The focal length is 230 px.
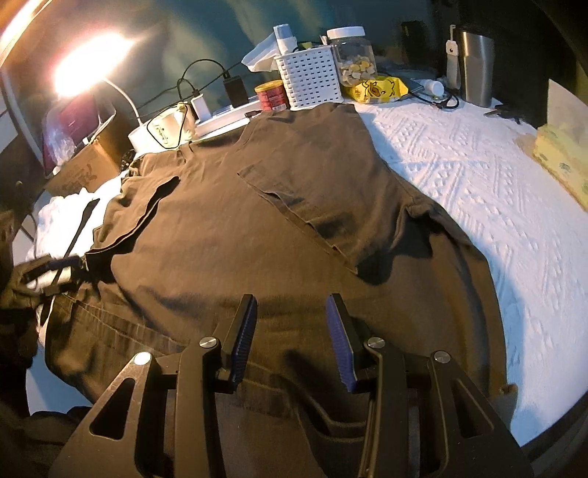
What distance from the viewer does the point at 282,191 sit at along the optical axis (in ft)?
0.710

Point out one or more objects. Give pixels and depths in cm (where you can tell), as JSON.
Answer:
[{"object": "yellow packet", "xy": [378, 89], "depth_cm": 29.6}, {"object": "steel tumbler", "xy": [476, 74]}, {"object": "bright lamp", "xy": [89, 70]}, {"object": "jar", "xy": [353, 60], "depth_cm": 28.4}, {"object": "white textured cloth", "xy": [497, 191]}, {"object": "white basket", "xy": [311, 78], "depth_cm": 31.5}]

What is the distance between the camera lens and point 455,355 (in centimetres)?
9.2

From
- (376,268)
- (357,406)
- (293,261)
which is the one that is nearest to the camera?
(357,406)

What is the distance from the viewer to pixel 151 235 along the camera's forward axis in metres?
0.238

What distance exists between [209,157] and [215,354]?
320 millimetres

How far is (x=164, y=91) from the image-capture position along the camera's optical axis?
0.414 m

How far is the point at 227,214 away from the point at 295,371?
16.1 centimetres

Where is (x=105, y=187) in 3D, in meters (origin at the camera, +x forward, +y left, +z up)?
(0.435, 0.489, 0.139)

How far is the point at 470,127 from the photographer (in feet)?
0.729

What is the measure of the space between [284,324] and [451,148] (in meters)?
0.265

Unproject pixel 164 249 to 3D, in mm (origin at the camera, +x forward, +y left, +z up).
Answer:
(215, 135, -9)

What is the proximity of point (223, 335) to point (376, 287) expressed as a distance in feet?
0.317

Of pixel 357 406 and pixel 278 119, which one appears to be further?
pixel 278 119

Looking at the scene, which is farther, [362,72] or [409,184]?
[362,72]

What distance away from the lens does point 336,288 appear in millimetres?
141

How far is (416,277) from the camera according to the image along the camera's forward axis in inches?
5.09

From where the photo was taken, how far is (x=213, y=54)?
13.33 inches
